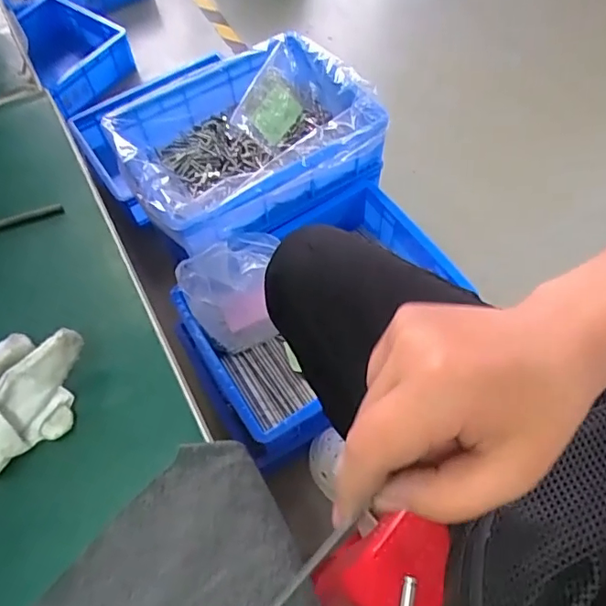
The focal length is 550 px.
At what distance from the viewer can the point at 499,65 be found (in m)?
1.290

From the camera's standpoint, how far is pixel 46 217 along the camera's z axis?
28.8 cm

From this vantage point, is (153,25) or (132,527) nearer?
(132,527)

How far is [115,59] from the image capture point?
1.228 meters

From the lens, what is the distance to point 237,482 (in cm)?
22.2

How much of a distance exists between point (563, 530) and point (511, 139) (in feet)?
4.266

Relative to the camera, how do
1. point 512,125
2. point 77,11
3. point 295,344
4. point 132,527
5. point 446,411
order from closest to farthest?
point 446,411 → point 132,527 → point 295,344 → point 77,11 → point 512,125

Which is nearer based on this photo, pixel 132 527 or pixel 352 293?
pixel 132 527

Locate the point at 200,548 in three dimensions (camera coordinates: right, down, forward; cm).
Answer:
(-4.0, 9.5, 21.1)

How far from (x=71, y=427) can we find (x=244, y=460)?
76 millimetres

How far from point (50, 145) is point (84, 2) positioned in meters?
1.224

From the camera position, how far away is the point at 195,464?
225 millimetres

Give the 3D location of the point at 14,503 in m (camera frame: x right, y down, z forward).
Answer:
(-0.117, 0.081, 0.222)

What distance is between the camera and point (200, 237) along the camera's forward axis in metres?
0.818

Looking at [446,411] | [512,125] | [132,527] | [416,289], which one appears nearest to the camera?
[446,411]

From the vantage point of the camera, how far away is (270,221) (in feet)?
2.982

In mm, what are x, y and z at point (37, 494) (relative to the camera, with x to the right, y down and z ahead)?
(-108, 78, 223)

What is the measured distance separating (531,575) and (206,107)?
34.83 inches

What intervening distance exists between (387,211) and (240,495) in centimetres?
77.2

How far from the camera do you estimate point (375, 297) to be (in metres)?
0.545

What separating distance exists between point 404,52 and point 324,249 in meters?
0.824

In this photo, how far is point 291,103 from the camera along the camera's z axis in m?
0.950

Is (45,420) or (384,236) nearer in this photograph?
(45,420)
